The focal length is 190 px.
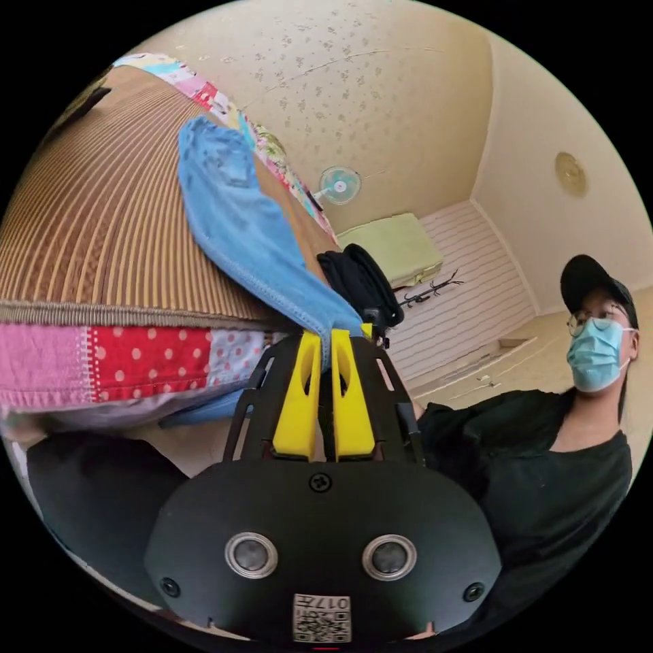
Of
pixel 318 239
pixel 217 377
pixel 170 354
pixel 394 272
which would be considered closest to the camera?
pixel 170 354

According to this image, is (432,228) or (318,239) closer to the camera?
(318,239)

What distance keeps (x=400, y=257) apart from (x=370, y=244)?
417mm

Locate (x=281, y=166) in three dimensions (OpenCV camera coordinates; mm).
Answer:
(-284, -1007, 892)

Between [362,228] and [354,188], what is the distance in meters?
0.990

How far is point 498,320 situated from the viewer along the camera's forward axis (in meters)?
2.135

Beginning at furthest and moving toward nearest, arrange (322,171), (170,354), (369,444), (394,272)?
(394,272) > (322,171) > (170,354) > (369,444)

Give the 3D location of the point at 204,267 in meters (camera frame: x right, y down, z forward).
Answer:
(-0.149, -0.078, 0.195)

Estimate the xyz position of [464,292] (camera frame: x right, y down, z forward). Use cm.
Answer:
(194.4, -57.0, 232.5)

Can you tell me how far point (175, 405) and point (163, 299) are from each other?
11.6 cm

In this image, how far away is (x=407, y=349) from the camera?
264.8 cm

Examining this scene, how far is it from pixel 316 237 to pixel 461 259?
255.0cm

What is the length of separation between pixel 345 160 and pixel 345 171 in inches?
9.96

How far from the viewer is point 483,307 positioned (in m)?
2.220

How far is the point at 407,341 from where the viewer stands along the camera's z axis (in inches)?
103.68

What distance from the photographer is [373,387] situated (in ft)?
0.273

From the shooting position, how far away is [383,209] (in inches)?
82.80

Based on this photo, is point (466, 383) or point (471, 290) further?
point (471, 290)

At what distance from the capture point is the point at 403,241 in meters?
2.171

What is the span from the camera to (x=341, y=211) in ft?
6.383

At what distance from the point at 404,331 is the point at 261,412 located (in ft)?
9.170

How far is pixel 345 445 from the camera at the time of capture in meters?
0.062
